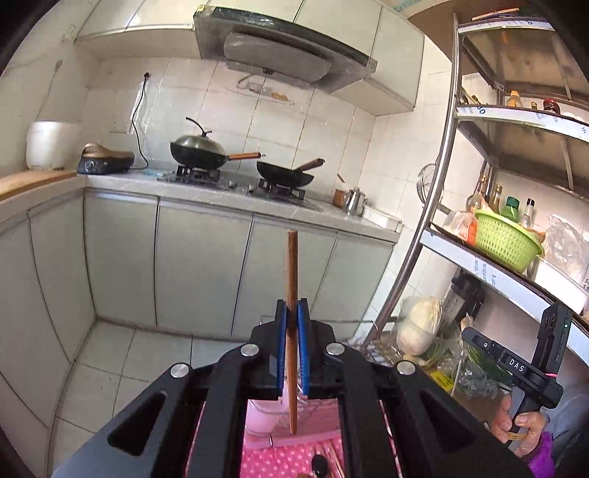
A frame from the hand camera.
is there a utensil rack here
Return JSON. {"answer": true}
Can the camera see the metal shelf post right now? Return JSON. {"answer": true}
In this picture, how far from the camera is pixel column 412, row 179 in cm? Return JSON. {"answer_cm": 109.0}
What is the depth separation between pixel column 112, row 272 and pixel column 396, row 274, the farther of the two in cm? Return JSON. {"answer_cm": 33.8}
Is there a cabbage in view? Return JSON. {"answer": true}
